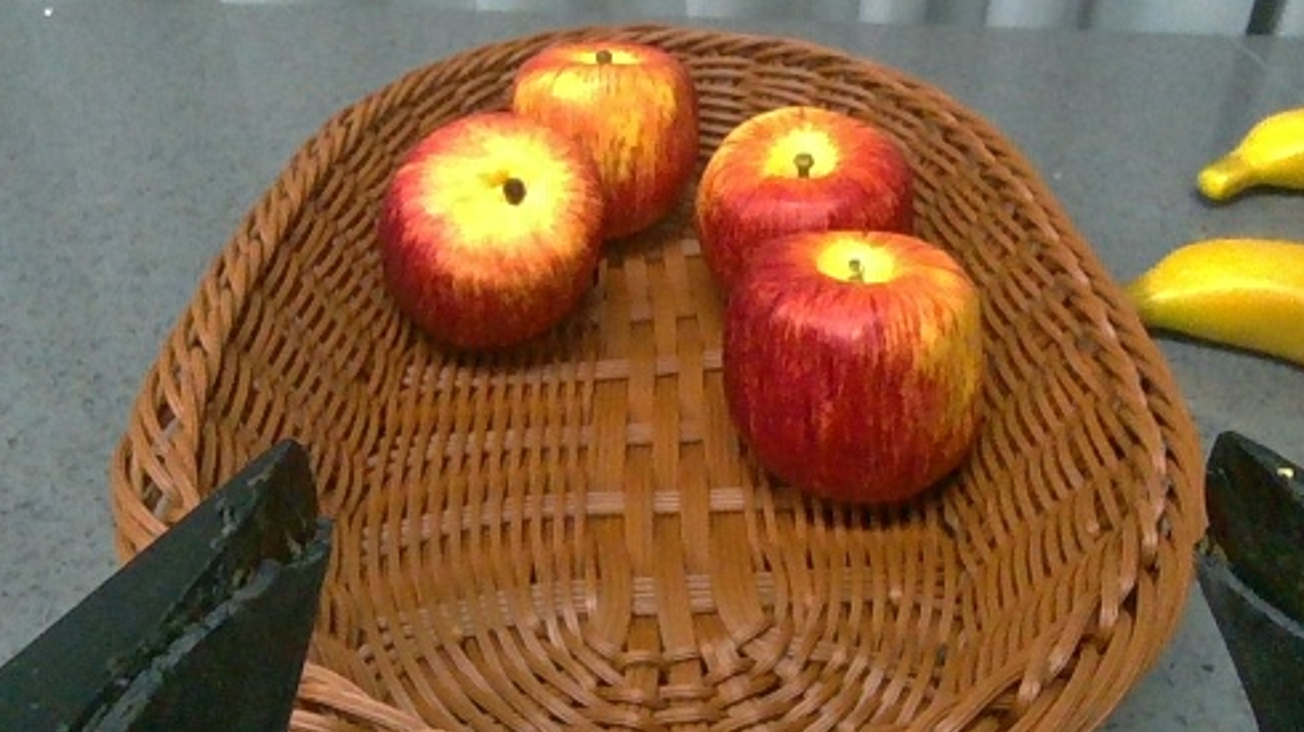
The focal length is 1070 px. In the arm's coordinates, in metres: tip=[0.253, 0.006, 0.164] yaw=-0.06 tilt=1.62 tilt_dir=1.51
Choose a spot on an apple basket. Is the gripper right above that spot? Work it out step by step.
Apple basket: pixel (597, 637)
Where the gripper would land: below the image
Offset right in the image ≈ -0.017 m
Offset up in the image ≈ 0.095 m
Image right, in the arm's axes = (cos(yaw), sin(yaw)) = (cos(-0.06), sin(-0.06)) = (0.998, -0.060)
Image up, in the arm's axes = (-sin(yaw), cos(yaw)) = (0.060, 0.998)
Move = offset right × image right + offset up × image up = -0.017 × (0.998, -0.060) + 0.095 × (0.060, 0.998) = (-0.011, 0.096) m
Target = tip + move = (0.253, 0.006) + (-0.011, 0.096) = (0.242, 0.102) m
Distance to move = √((-0.011)² + 0.096²) = 0.097 m
Lined up (within 0.02 m)? 0.097 ≥ 0.02, so no
